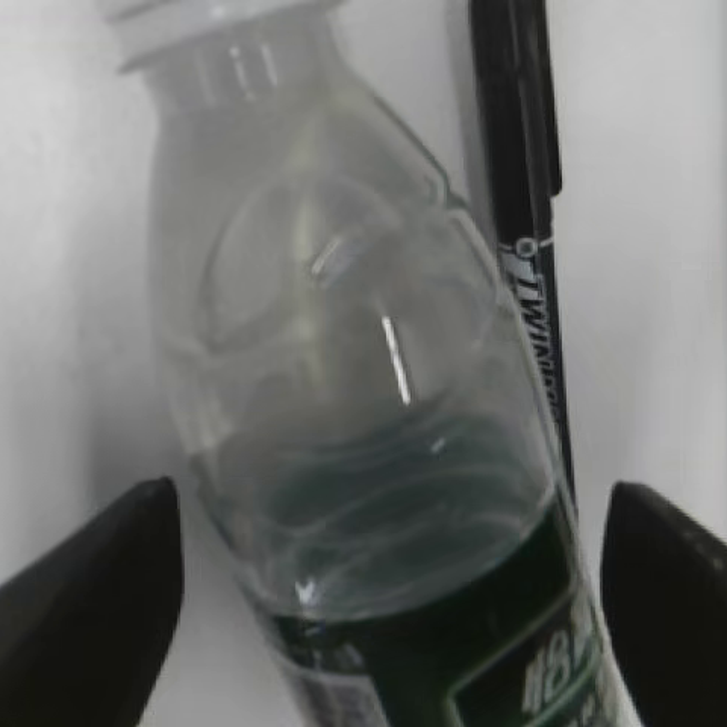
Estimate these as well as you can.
[request] In this picture, the bottle located at [264, 190] is left of the gripper or right?
[reply] left
[request] what's the forward distance to the bottle located at [264, 190] from the fingertips along the approach axis
I need it in inches.
[reply] 1.3 in
[request] vertical offset of the bottle located at [264, 190] from the tool axis in the tool frame (inches)?
[reply] up: 2.1 in
